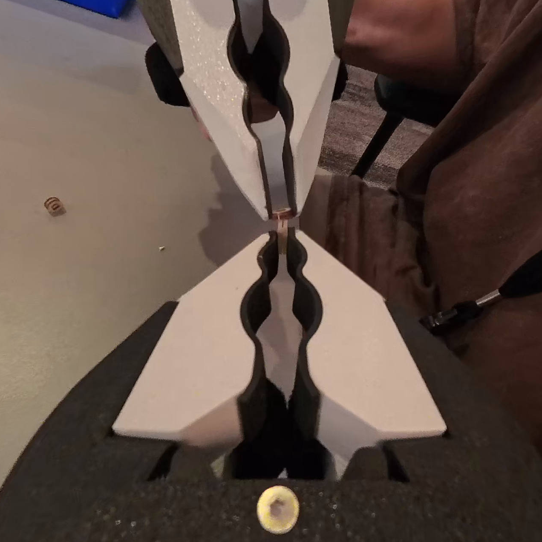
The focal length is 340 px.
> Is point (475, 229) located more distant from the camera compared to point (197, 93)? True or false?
True.
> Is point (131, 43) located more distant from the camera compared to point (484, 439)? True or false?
True.
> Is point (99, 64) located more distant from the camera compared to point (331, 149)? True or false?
False.
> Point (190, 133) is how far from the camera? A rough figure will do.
29 centimetres.
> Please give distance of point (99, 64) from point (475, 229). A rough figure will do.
33 centimetres.
